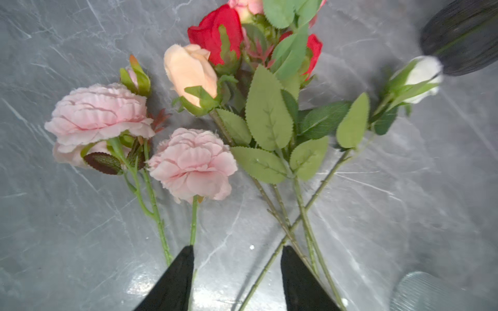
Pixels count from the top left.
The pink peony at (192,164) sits 14.0 centimetres from the camera.
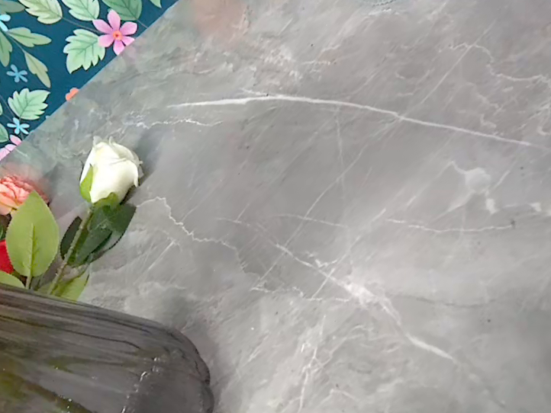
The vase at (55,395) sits 23.5 centimetres from the camera.
